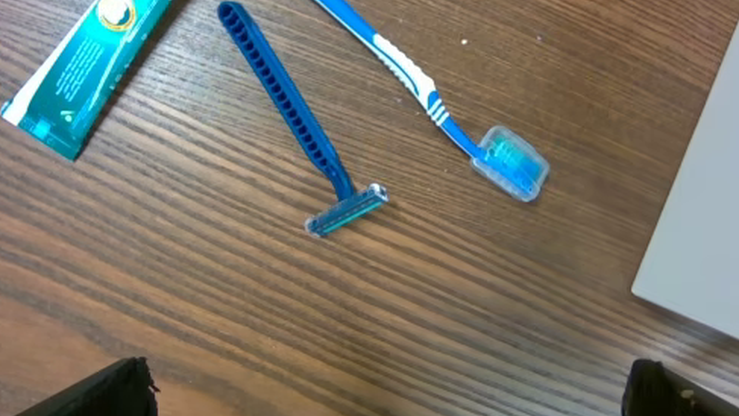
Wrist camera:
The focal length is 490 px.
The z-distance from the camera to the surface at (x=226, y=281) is 24.2 centimetres.
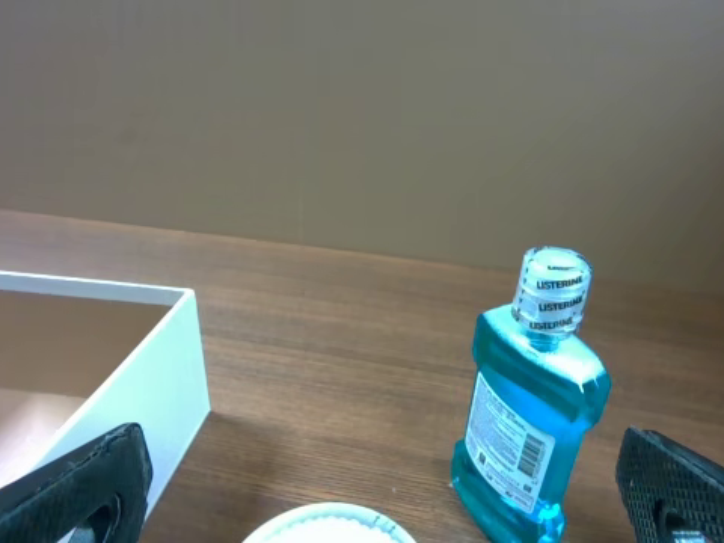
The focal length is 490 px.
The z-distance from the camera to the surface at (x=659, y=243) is 55.5 centimetres.
